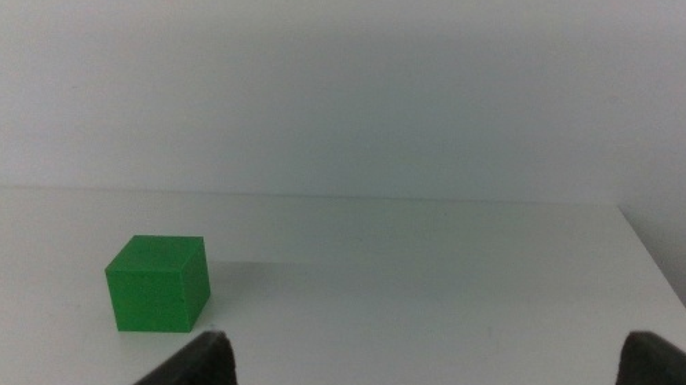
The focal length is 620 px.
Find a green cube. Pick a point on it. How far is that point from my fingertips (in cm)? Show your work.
Where the fingertips would meet: at (422, 383), depth ≈ 11.9 cm
Green cube: at (156, 272), depth ≈ 41.8 cm
Forward = object depth − fingertip depth = 41.8 − 11.9 = 29.9 cm
Right of the fingertips ≈ -16.0 cm
Down from the fingertips ≈ 0.6 cm
Distance = √(forward² + right² + down²) = √(29.9² + (-16.0)² + 0.6²) = 33.9 cm
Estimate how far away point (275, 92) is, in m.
0.607
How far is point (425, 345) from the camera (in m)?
0.428
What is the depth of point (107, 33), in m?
0.581
